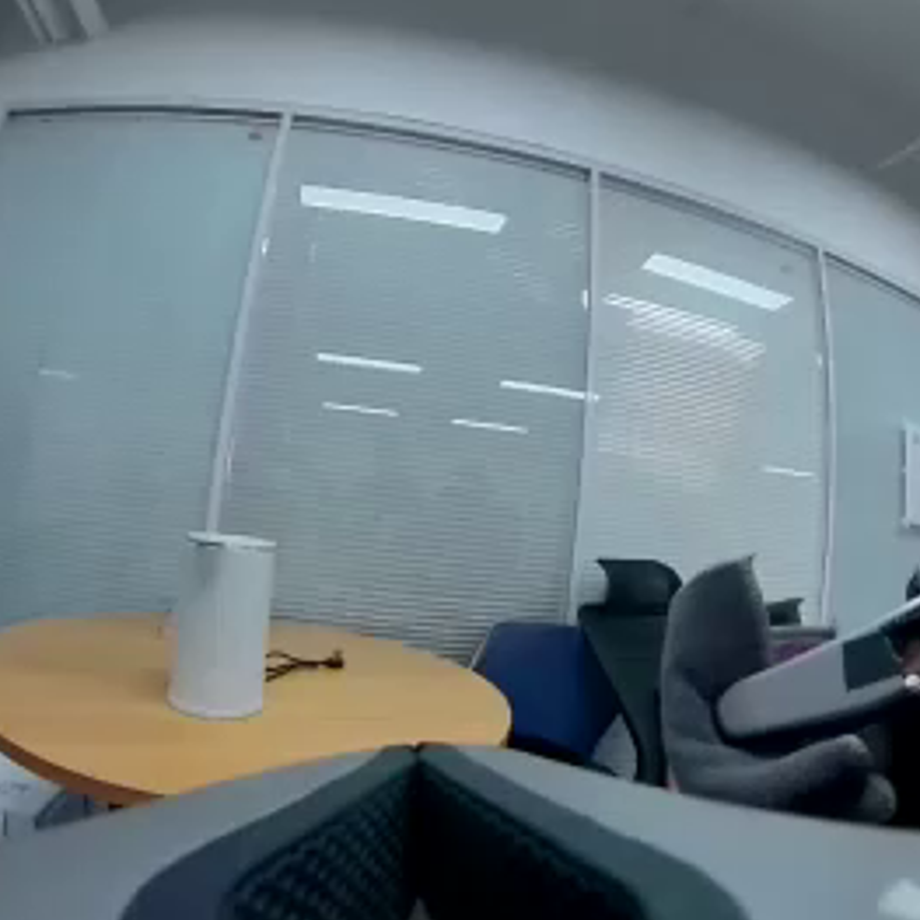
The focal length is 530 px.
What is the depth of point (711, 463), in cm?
167.8
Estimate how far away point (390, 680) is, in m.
0.98
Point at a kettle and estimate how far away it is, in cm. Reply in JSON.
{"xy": [225, 624], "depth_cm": 70.0}
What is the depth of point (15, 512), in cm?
135.3
